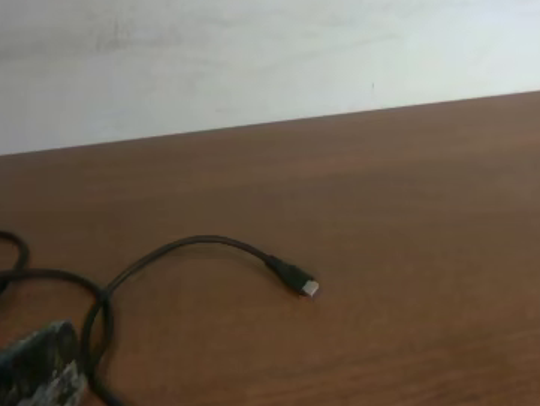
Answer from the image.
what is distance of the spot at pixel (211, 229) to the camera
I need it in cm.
44.4
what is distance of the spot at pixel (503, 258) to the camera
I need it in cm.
35.5
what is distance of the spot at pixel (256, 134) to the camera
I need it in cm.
60.5
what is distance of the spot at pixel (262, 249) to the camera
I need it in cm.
41.0
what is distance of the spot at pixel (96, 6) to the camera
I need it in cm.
55.6
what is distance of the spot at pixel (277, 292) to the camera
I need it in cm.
36.3
